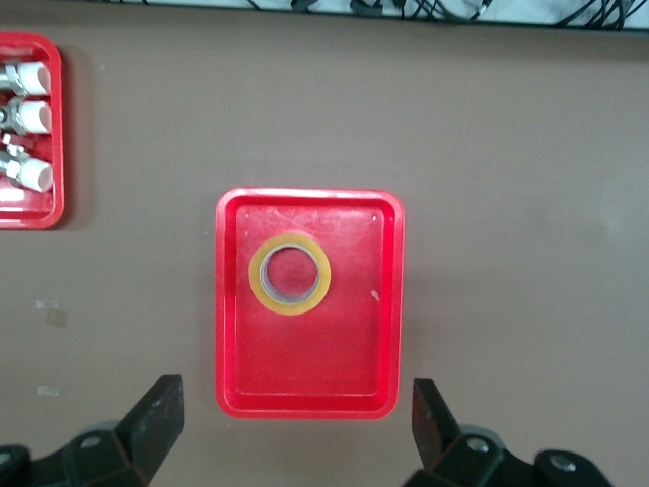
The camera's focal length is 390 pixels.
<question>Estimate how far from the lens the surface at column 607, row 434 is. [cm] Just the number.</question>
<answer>61.1</answer>
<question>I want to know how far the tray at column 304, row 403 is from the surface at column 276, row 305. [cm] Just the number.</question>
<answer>16.4</answer>
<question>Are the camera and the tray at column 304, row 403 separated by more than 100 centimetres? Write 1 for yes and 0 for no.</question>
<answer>0</answer>
